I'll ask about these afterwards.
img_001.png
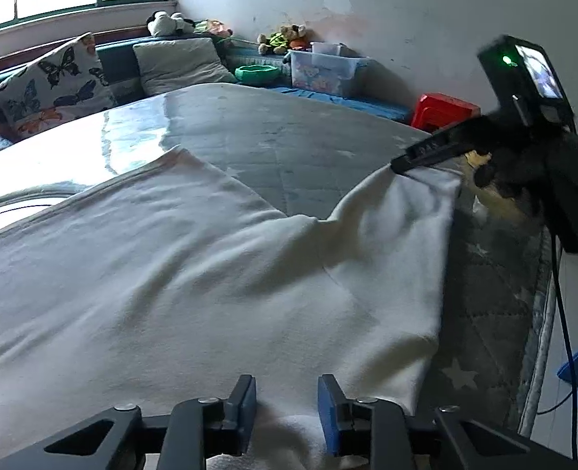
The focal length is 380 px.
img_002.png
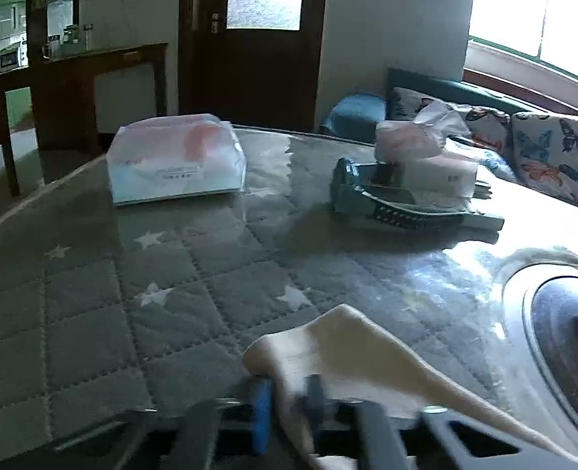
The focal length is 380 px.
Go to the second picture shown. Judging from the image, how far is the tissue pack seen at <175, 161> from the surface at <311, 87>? My estimate is 1.907m.
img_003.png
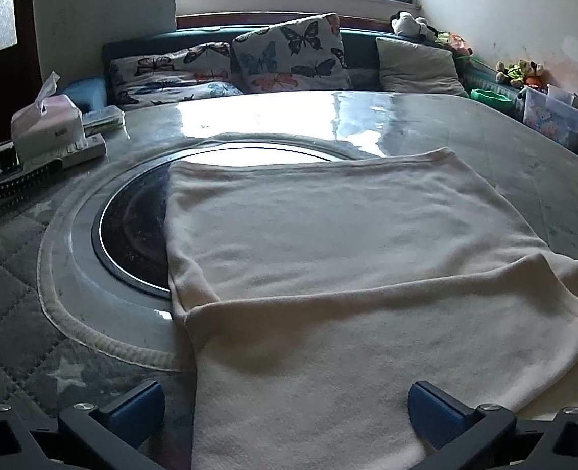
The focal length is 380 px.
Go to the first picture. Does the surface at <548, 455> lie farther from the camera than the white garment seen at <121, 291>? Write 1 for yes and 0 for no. 0
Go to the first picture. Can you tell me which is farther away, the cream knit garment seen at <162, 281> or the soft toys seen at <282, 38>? The soft toys is further.
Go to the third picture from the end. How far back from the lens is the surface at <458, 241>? Estimated at 0.293m.
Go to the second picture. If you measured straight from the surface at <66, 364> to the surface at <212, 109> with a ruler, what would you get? They're about 2.400m apart.
